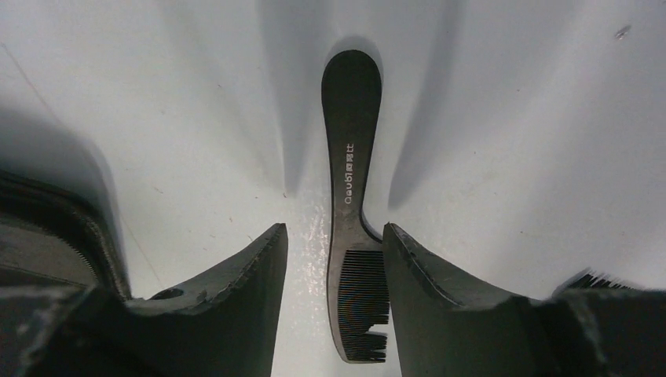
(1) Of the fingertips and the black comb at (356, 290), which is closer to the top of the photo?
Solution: the fingertips
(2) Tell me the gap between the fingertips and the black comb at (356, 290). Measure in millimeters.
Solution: 59 mm
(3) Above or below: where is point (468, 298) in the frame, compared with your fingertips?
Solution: below
